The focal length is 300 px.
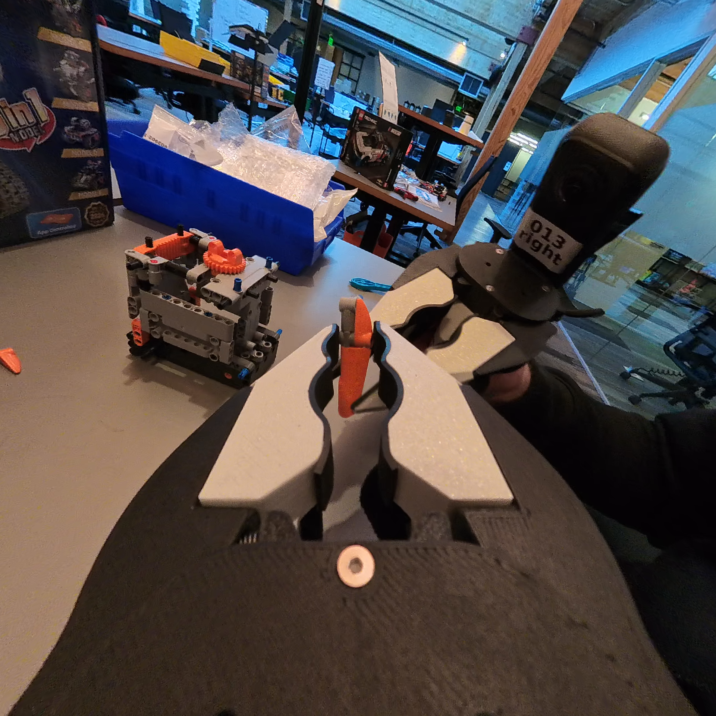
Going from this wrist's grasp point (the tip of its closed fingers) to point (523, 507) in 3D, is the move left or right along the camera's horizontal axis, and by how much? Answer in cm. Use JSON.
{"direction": "right", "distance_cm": 3.4}

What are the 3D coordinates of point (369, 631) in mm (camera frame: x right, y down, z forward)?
(2, 39, 43)

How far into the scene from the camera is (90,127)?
313 mm

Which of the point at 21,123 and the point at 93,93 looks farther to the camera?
the point at 93,93

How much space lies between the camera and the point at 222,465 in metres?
0.070

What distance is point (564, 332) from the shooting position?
9.435ft

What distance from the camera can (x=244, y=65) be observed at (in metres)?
2.371

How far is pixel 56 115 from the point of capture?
28.2 centimetres

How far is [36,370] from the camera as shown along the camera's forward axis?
0.220 metres

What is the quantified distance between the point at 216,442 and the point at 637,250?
442.1 cm

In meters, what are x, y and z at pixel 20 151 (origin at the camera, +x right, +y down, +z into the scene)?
(-0.305, -0.187, 0.271)

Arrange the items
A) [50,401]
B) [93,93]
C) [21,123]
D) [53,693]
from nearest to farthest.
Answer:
1. [53,693]
2. [50,401]
3. [21,123]
4. [93,93]

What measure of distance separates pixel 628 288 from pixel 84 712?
4629mm

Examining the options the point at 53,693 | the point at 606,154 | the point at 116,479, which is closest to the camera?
the point at 53,693

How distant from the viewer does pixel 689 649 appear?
19.0 centimetres

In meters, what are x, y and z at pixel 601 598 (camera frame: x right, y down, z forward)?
(0.039, 0.039, 0.049)

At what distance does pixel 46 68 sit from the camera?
26.1 cm

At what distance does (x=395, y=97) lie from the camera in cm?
184.4

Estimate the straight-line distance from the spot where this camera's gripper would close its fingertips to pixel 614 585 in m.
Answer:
0.122

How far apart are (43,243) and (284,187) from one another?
0.902ft

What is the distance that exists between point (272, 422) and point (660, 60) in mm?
5625

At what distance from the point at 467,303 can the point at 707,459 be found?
280mm

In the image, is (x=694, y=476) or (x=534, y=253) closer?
(x=534, y=253)

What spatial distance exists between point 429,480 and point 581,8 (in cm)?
838.5

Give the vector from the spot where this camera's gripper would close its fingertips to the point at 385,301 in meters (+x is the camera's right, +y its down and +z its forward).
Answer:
(0.016, -0.017, 0.023)

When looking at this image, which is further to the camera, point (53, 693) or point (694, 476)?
point (694, 476)

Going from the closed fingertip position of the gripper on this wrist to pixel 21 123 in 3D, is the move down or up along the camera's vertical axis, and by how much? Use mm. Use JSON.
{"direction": "up", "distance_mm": 190}
